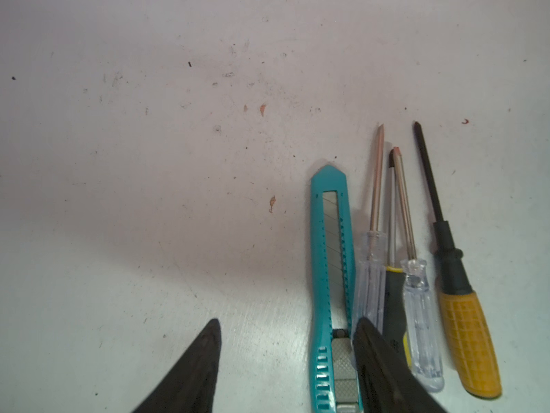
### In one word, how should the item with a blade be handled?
Carefully

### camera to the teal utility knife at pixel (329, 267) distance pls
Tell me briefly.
Around 0.149 meters.

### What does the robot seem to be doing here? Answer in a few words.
Picking up hand tools

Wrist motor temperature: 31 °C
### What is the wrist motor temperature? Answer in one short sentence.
The wrist motor is at 31 °C.

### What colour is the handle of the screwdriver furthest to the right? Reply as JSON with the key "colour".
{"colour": "yellow"}

